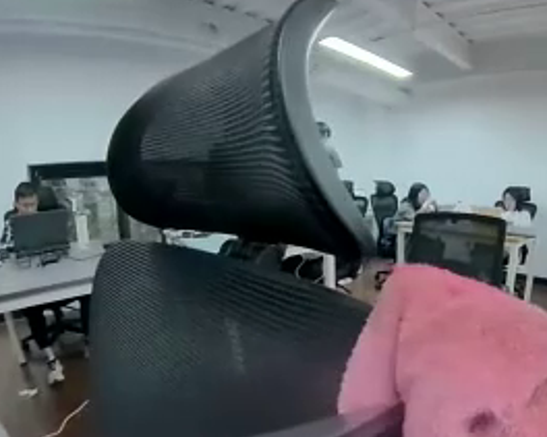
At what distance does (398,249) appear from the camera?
2.781m

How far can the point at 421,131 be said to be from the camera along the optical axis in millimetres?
3897

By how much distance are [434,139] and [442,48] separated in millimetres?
1212

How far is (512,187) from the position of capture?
2.631 m

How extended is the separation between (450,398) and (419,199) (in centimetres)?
309.7

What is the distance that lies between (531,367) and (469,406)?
2.0cm

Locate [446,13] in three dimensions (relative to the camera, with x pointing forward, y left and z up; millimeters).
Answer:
(2656, -1530, 2217)

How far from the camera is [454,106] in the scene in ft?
11.363

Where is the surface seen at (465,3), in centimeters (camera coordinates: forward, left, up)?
(236.7, -157.0, 218.3)

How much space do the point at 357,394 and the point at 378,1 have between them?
122.42 inches

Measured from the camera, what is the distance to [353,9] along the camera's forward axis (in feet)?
9.687

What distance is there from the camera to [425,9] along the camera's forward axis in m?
2.671

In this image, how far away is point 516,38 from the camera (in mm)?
2673

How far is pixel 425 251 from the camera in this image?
134.8 cm

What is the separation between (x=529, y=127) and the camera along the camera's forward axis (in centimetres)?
259.1

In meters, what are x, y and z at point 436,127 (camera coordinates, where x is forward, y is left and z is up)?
(3.700, -2.014, 1.279)
